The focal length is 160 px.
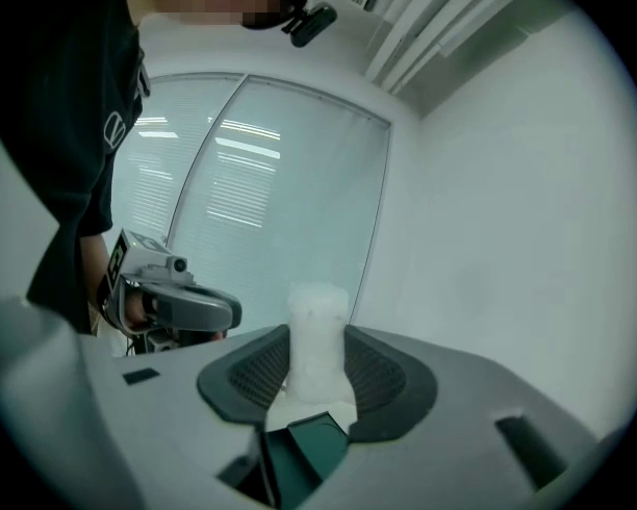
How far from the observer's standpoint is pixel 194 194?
675mm

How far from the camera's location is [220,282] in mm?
727

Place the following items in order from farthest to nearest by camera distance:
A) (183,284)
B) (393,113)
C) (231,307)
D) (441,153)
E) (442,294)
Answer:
(393,113) → (441,153) → (442,294) → (183,284) → (231,307)

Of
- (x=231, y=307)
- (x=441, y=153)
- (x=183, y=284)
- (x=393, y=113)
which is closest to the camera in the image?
(x=231, y=307)

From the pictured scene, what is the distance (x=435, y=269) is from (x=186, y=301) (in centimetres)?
95.4

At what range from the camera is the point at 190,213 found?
0.678 metres

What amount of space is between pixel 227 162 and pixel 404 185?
1.076m

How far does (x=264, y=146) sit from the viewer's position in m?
0.744

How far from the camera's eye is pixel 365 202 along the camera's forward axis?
86.9 centimetres

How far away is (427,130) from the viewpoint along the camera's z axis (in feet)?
2.925

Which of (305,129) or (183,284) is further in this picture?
(305,129)

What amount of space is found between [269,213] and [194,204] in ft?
1.375

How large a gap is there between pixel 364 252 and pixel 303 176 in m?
0.542

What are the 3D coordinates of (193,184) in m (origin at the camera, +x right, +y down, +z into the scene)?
(-0.679, -0.379, 0.670)

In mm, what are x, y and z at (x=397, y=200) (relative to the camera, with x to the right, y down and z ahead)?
(491, -338, 894)

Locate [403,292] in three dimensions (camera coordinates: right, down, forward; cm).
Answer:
(52.1, 23.5, 89.3)

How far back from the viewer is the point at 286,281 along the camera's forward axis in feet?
2.612

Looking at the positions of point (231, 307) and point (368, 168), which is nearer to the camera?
point (231, 307)

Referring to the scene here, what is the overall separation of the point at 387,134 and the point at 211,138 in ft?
3.775

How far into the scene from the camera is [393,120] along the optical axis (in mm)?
892

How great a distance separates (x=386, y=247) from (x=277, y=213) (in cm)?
64.2

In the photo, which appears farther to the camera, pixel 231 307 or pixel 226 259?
pixel 226 259

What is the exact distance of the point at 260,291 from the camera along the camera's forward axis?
77.1 cm
